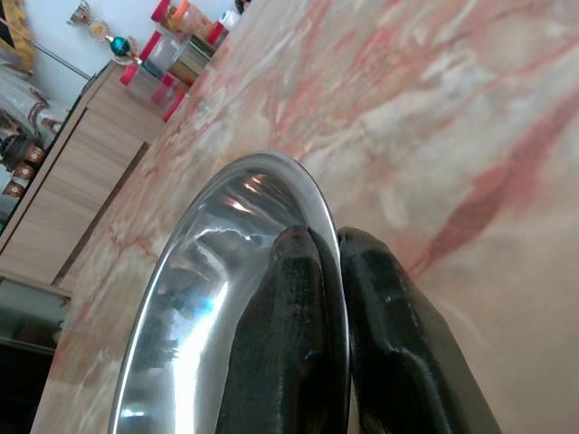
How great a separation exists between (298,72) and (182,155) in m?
0.27

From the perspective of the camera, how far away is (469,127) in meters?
0.16

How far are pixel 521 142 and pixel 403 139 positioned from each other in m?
0.06

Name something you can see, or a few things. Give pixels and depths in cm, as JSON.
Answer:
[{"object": "bowl", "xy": [207, 308], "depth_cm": 19.2}]

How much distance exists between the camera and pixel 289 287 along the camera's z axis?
6.8cm

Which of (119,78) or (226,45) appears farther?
(119,78)

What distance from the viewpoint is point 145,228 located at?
524 millimetres

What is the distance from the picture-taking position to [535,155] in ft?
0.44

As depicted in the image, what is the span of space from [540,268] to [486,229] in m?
0.02

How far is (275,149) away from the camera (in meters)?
0.31

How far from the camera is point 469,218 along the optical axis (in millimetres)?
142

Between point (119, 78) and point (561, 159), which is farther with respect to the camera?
point (119, 78)

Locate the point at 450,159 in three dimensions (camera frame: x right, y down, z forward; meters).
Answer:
(0.073, -0.024, 0.163)

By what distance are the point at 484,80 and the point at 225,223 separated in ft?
0.46

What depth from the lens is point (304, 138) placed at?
0.28 meters

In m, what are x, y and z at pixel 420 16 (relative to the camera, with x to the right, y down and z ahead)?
(0.085, -0.128, 0.234)

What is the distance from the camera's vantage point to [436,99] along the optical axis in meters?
0.19
